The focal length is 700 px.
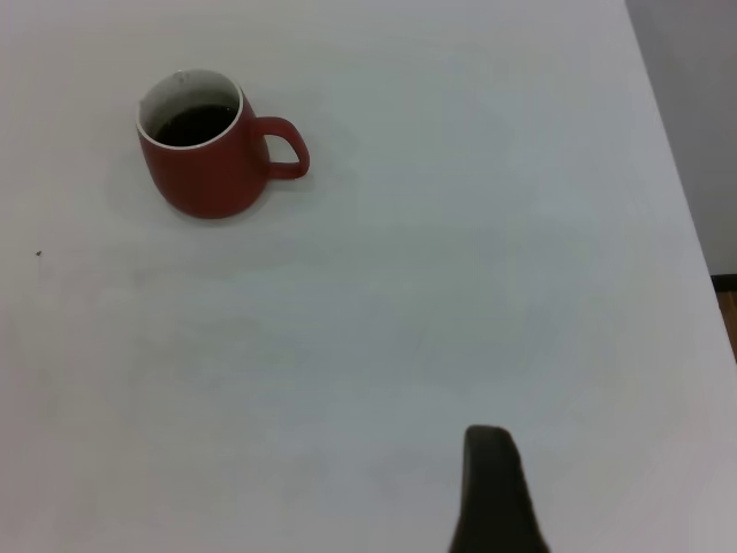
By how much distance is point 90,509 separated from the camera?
46.7cm

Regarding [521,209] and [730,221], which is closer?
[521,209]

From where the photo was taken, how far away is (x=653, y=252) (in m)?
0.559

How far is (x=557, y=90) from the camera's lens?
64.3cm

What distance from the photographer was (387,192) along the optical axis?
589 mm

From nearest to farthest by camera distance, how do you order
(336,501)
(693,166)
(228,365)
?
(336,501)
(228,365)
(693,166)

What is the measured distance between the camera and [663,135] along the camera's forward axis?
619 millimetres

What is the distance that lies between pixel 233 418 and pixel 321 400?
0.064 meters

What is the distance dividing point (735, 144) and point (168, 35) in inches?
28.32

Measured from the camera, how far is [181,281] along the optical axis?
1.806 ft

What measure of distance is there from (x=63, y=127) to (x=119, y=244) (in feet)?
0.464

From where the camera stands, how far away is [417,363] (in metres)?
0.514

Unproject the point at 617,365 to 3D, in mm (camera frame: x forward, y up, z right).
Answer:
(513, -61, 186)

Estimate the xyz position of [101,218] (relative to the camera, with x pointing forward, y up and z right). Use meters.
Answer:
(0.580, 0.053, -0.214)

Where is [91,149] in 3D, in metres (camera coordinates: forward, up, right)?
(0.616, 0.116, -0.236)

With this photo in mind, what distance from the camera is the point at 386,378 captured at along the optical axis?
20.05 inches

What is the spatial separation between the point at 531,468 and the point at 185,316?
0.901 ft

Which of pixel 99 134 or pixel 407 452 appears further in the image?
pixel 99 134

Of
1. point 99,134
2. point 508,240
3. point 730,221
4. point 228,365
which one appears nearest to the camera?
point 228,365

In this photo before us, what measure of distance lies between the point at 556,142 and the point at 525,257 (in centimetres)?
12.3

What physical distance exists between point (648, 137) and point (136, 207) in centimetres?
44.3

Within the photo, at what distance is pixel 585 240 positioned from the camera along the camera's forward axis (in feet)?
1.852

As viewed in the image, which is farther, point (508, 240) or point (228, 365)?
point (508, 240)
